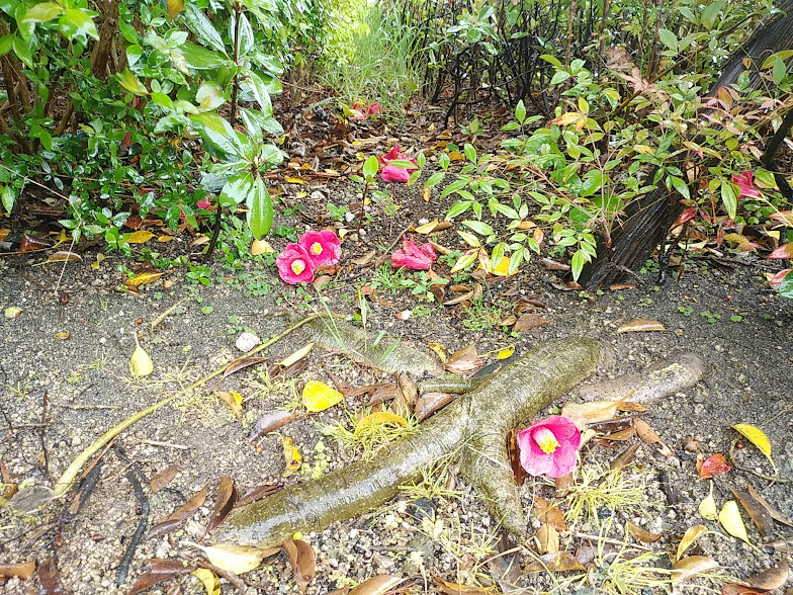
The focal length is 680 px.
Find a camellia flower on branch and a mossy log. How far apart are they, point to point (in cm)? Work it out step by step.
Camellia flower on branch: at (549, 446), depth ≈ 66.1 cm
Mossy log: at (432, 444), depth ≈ 69.7 cm
Gap across the image ≈ 11.2 cm
Depth gap = 69.7 - 66.1 = 3.6 cm
Distance = √(gap across the image² + depth gap²) = √(11.2² + 3.6²) = 11.8 cm
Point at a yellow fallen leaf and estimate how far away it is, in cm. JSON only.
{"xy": [235, 556], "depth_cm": 60.3}
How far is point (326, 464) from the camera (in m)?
0.692
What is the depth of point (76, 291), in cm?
85.0
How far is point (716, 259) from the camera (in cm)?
94.3
